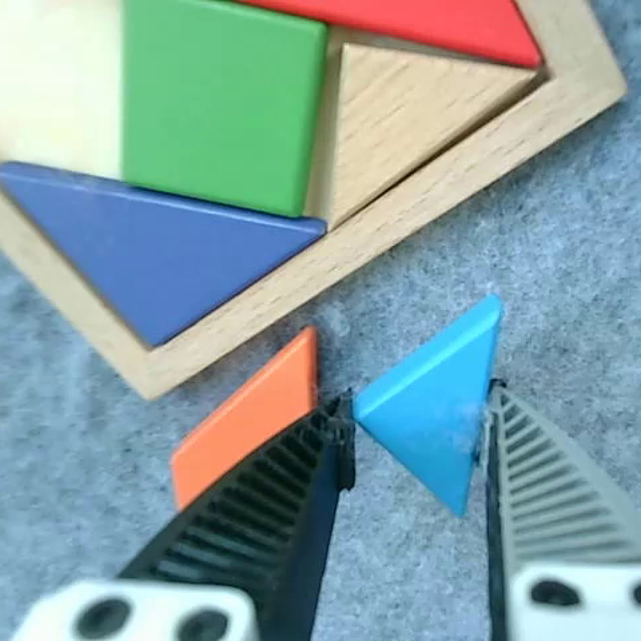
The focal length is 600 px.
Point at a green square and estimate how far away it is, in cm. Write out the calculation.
Pixel: (222, 80)
Endpoints: (124, 89), (316, 116)
Apparent size = √((316 − 124)² + (116 − 89)²) = 194 px
Actual size ≈ 3.5 cm
Distance from the camera = focal length × actual size / apparent size = 600 × 3.5 / 194 = 10.8 cm
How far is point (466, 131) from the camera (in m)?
0.114
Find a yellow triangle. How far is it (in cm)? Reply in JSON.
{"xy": [409, 103], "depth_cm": 11.1}
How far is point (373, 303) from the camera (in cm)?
13.6
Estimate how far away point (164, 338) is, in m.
0.133
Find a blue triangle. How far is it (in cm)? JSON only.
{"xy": [166, 257], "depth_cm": 12.4}
